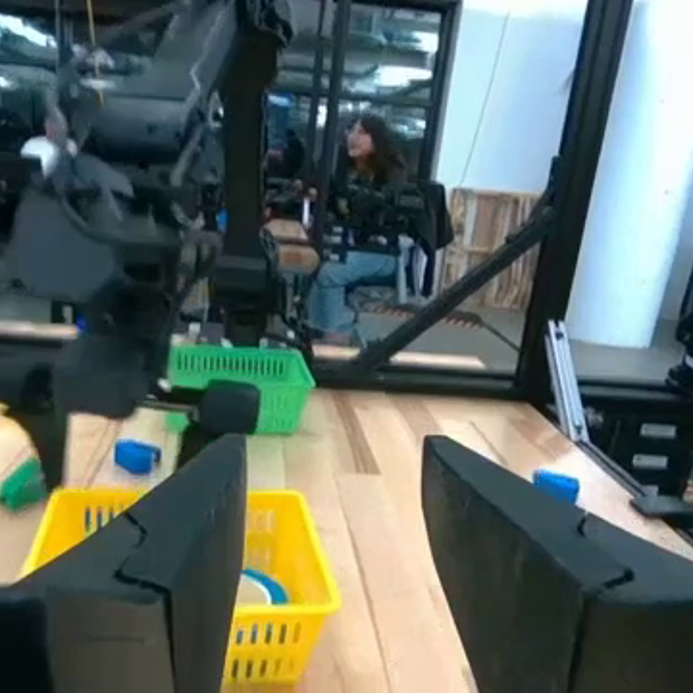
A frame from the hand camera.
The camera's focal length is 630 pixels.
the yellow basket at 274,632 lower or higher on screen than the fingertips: lower
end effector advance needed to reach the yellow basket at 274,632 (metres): 0.138
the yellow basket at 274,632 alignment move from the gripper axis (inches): left 0.6 and down 6.8
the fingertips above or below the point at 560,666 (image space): above
